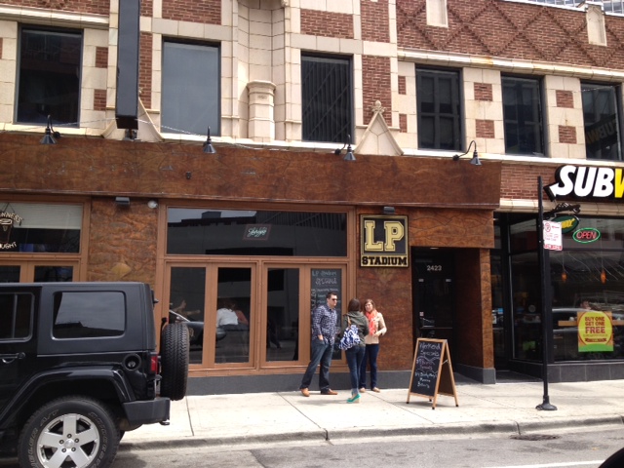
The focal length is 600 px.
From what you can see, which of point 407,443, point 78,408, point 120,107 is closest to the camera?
point 78,408

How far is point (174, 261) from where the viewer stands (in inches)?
432

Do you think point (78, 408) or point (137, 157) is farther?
point (137, 157)

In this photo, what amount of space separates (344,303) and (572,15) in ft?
28.4

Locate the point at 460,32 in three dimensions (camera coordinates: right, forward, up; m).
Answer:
(3.26, 13.20, 4.41)

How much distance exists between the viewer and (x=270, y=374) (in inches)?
441

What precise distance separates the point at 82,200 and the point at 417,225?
6.38m

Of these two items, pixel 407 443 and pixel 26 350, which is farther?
pixel 407 443

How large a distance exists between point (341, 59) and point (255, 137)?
2596 millimetres

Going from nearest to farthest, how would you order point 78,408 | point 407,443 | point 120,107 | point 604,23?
point 78,408 → point 407,443 → point 120,107 → point 604,23

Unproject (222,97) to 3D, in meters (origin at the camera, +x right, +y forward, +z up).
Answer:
(-1.73, 11.68, 2.66)

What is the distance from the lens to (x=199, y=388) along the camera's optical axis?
35.4 feet

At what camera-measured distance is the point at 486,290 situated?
12328 mm

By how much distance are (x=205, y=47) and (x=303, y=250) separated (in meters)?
4.47

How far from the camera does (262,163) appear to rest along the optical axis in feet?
37.0

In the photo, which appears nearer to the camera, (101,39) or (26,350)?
(26,350)

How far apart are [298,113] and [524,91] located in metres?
5.34

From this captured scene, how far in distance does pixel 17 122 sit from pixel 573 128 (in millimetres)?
11538

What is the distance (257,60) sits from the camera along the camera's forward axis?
1212 centimetres

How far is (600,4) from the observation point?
14.2 meters

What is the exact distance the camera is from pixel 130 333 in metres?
6.34

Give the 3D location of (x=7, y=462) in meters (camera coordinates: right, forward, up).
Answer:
(-3.38, 6.69, -2.54)

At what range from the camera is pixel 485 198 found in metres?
12.3
